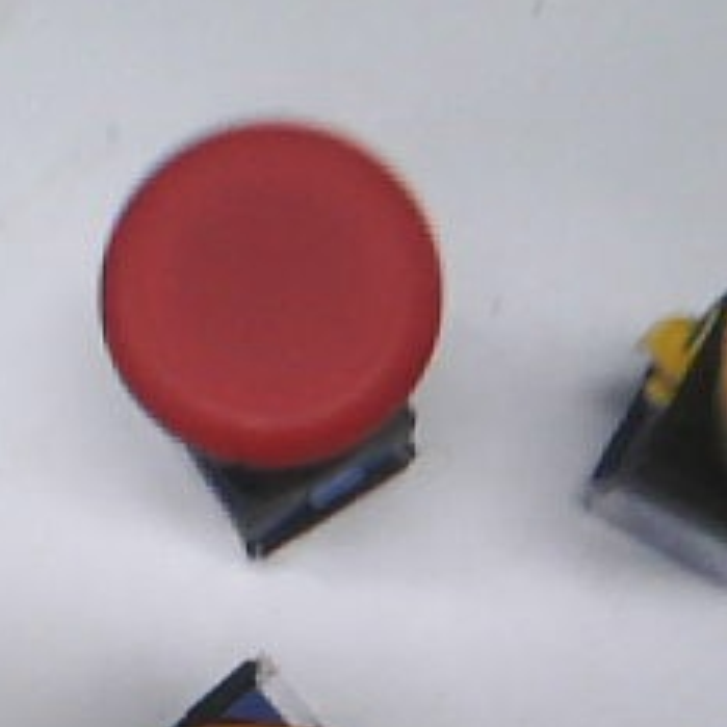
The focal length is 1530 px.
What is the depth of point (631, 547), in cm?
24.2
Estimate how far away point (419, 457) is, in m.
0.245
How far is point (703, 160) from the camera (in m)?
0.251
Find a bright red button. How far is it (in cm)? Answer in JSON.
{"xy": [269, 288], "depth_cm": 17.1}
